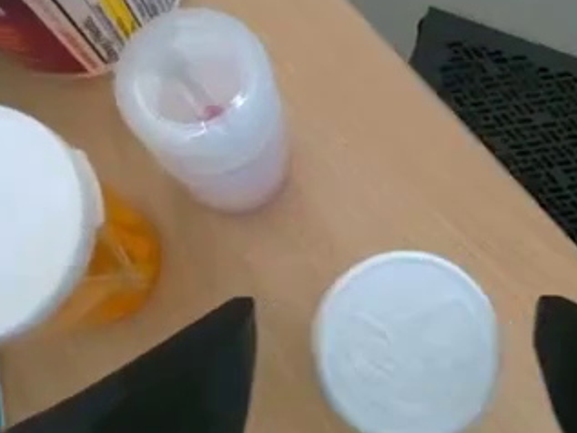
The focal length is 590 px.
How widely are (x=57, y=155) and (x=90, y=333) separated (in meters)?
0.075

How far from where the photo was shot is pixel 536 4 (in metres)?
1.257

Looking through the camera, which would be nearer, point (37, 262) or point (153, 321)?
point (37, 262)

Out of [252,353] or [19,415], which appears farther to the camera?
[19,415]

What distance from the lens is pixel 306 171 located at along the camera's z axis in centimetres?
17.7

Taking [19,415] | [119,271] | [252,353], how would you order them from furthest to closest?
1. [19,415]
2. [119,271]
3. [252,353]

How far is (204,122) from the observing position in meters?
0.118

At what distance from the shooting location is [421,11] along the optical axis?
1.267m

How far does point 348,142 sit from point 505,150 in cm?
50.0

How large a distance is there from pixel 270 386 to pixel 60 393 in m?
0.058

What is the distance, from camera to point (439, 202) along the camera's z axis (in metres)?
0.173

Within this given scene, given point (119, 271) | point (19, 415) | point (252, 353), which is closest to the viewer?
point (252, 353)

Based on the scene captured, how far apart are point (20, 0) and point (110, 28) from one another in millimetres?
26

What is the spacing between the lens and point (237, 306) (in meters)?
0.101

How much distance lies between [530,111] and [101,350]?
1.909 ft

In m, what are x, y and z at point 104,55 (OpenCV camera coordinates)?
(-0.052, -0.046, 0.171)

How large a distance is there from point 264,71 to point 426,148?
7.2 centimetres

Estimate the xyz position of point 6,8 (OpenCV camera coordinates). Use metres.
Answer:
(-0.065, -0.048, 0.141)

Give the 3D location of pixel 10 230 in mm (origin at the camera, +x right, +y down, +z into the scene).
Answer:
(-51, 3, 113)

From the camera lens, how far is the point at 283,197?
176 mm

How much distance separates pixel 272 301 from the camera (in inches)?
6.72

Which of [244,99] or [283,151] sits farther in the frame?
[283,151]

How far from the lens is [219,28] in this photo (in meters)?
0.121
